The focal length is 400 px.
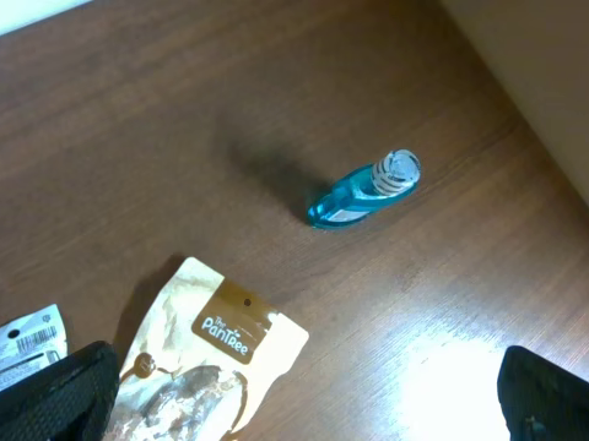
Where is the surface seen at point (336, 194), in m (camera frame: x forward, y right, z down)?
(0.378, 0.040, -0.025)

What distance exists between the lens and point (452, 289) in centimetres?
49.1

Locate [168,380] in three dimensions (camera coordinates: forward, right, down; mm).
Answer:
(380, -119, 152)

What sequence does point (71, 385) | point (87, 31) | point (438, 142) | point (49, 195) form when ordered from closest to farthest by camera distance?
point (71, 385)
point (49, 195)
point (87, 31)
point (438, 142)

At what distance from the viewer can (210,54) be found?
492 millimetres

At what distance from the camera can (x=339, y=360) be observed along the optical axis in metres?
0.45

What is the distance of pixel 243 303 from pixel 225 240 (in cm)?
7.6

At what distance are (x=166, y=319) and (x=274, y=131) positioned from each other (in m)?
0.25

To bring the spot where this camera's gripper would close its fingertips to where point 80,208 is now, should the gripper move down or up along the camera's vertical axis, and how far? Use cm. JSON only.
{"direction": "up", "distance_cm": 4.7}

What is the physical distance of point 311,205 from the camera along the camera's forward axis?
1.564 feet

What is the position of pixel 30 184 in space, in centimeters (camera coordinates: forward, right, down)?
(42.0, -27.5, -3.8)

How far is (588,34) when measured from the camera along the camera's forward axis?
0.45m

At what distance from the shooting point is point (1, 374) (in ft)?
1.18

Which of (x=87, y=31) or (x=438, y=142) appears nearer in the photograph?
(x=87, y=31)

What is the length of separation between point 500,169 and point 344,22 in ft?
0.97

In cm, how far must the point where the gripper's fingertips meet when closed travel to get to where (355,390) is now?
38.6

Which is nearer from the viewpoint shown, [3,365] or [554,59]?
[3,365]

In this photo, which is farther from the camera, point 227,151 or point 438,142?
point 438,142

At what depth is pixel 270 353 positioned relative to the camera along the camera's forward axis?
0.41 metres

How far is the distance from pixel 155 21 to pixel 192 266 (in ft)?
1.00

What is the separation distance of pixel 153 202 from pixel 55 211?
0.10 m

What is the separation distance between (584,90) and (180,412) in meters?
0.60

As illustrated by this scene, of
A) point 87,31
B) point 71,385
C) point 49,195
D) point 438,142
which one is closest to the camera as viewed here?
point 71,385

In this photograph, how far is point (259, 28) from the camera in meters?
0.51

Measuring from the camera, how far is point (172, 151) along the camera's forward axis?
45.7 centimetres

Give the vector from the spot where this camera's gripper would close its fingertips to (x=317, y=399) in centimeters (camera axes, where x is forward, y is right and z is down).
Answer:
(33.7, 2.2, 16.1)

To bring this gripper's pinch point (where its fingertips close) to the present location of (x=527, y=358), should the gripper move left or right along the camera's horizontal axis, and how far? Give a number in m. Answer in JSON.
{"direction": "right", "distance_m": 0.047}
